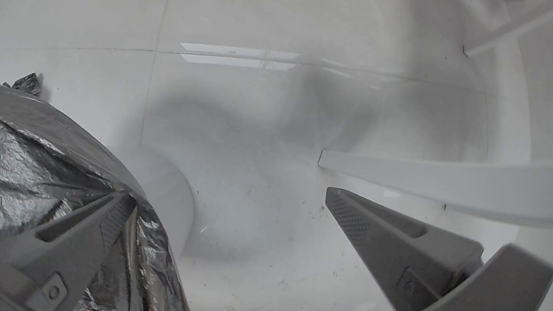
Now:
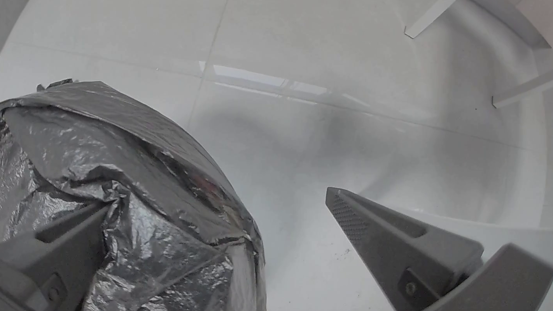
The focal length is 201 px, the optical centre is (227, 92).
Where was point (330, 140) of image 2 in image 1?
[289, 98]
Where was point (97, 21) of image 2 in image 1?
[53, 14]
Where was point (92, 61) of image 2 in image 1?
[52, 53]
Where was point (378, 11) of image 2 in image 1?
out of view
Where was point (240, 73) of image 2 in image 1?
[192, 42]
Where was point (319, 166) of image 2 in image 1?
[280, 125]
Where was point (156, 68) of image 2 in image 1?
[111, 50]
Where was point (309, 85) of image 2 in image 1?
[263, 46]
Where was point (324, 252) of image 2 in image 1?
[298, 211]
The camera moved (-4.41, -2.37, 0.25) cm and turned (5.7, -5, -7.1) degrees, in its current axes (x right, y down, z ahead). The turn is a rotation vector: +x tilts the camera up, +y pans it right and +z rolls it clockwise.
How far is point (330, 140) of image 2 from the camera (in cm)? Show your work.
Same point in image 1: (289, 98)
Lens distortion: too large to triangulate
Depth by eye ~ 30.1 cm
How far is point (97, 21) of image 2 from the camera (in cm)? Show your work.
Same point in image 1: (53, 14)
Lens distortion: too large to triangulate
Depth by eye ~ 42.6 cm
